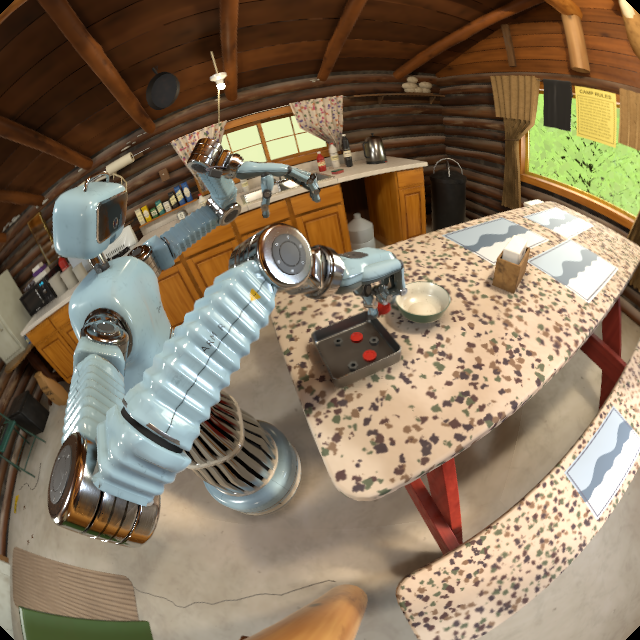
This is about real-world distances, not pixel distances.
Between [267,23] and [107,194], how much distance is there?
1.918m

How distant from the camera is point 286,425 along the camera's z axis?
142.0cm

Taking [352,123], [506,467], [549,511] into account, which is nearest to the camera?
[549,511]

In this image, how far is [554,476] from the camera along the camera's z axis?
512 millimetres

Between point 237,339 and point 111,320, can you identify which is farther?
point 111,320

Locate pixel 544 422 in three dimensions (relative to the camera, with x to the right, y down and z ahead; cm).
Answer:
(122.3, 55.8, 101.2)

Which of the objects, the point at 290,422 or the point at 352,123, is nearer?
the point at 290,422

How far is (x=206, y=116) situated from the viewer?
5.953 ft

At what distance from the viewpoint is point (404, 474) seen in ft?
1.316

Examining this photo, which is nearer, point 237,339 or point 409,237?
point 237,339

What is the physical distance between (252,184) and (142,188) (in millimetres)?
1121

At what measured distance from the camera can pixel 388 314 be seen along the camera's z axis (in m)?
0.725

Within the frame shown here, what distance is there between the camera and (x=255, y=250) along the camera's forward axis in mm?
227

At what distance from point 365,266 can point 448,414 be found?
351 millimetres

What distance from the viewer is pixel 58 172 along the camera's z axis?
1.383 meters

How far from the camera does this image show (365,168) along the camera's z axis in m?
2.032

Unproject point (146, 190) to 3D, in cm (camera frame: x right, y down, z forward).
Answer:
(-167.6, -125.1, 198.3)

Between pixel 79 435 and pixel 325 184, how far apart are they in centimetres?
207.1

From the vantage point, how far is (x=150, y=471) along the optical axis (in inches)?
5.85

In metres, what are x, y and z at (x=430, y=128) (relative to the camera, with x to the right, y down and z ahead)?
(1.361, -2.359, 2.495)

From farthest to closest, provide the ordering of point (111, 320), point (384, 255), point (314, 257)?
point (111, 320) > point (384, 255) > point (314, 257)

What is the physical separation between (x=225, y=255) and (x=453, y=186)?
2.290 m
